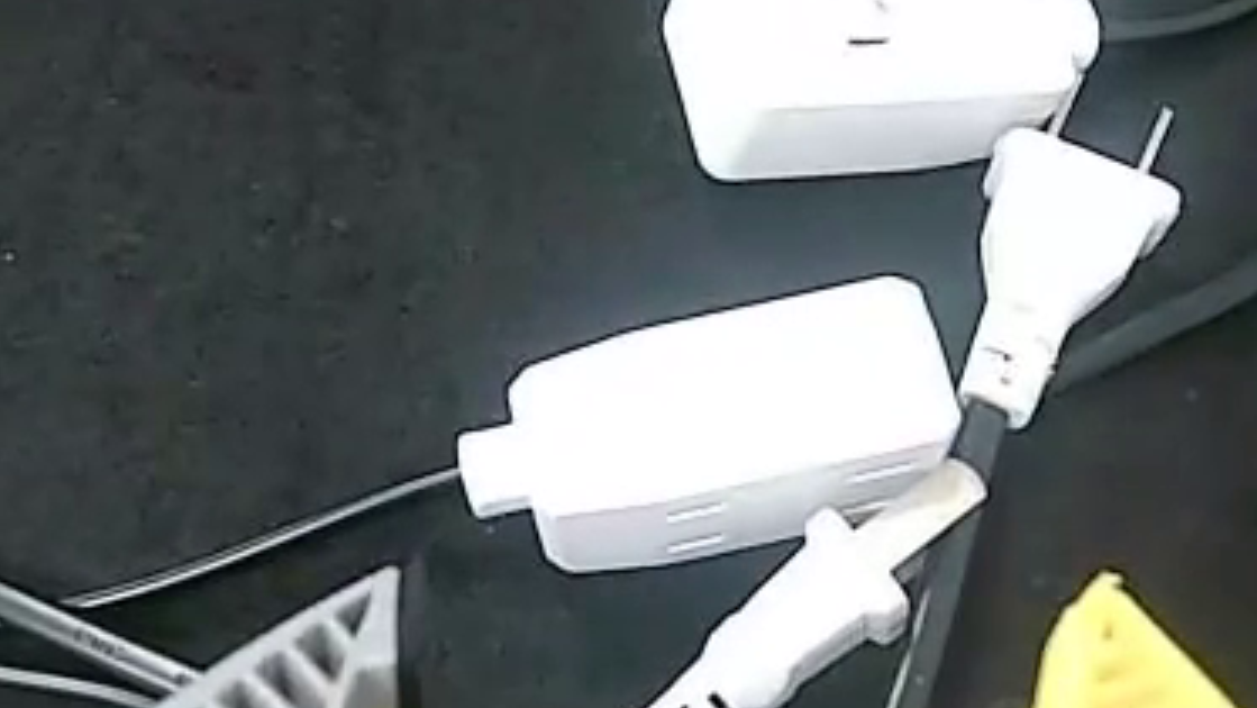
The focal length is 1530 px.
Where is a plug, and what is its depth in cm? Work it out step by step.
Pixel: (837, 45)
Opposite edges: (668, 52), (1096, 52)
Size in the image = 1096 - 668 = 428 px
Physical size ~ 5.7 cm
Distance = focal length * physical size / size in the image = 1530 * 5.7 / 428 = 20.4 cm
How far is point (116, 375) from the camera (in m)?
0.204
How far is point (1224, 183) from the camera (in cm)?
21.2
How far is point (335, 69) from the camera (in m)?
0.221
